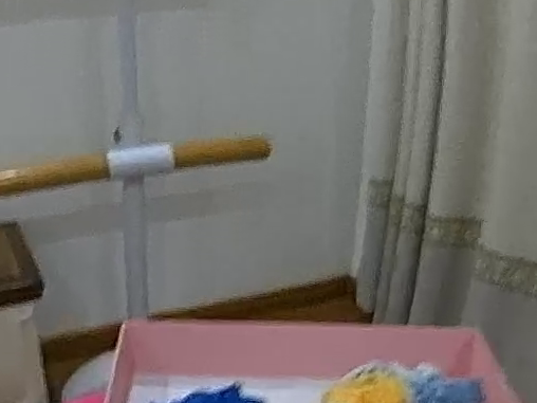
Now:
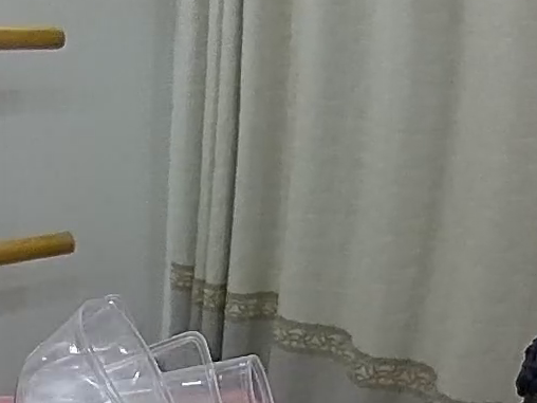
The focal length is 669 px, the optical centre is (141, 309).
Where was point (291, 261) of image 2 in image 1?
[498, 188]
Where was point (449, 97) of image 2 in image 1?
out of view
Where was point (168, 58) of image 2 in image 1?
out of view
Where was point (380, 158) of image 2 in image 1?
out of view
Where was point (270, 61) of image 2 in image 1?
out of view
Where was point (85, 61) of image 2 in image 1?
out of view
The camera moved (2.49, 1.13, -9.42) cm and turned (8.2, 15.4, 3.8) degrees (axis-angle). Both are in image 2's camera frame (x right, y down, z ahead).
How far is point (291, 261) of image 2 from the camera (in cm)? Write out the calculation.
Same point in image 1: (498, 188)
Lens distortion: too large to triangulate
Estimated depth ≈ 140.5 cm
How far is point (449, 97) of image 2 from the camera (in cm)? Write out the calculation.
Same point in image 1: out of view, so can't triangulate
Estimated depth ≈ 107.4 cm
